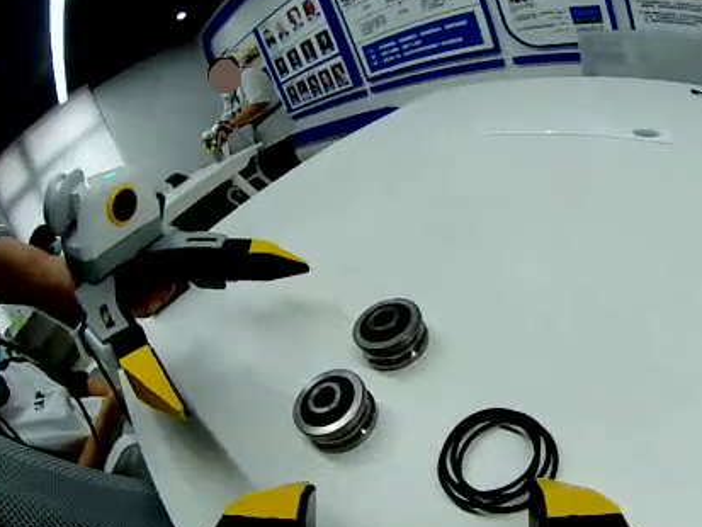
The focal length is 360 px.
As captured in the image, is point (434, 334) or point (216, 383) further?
point (216, 383)

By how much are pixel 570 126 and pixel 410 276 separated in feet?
1.232

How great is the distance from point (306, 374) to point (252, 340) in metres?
0.080

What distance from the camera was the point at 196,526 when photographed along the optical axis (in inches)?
6.03

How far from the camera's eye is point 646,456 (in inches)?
3.56

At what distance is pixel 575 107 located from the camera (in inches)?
19.82

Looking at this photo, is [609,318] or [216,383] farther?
[216,383]

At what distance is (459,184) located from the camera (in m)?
0.371

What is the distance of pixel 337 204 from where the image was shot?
18.21 inches

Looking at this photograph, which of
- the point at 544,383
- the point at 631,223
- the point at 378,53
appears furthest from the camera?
the point at 378,53

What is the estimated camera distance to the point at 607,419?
11.3 centimetres

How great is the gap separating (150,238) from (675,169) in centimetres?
47.9

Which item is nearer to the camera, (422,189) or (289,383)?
(289,383)

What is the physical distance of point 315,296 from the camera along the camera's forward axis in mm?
296

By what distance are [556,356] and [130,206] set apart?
27.9 centimetres

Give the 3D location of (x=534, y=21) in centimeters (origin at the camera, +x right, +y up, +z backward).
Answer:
(95.3, 148.4, -156.2)

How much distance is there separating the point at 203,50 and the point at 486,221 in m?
5.075

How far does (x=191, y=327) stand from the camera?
14.11 inches

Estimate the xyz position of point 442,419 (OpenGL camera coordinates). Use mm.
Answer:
(42, -73, -154)

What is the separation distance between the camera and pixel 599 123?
40.9 centimetres

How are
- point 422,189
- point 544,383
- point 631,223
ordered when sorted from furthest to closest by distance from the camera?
point 422,189 > point 631,223 > point 544,383

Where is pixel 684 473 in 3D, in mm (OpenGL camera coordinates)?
(126, -78, -75)

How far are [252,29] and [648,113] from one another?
386.8 cm
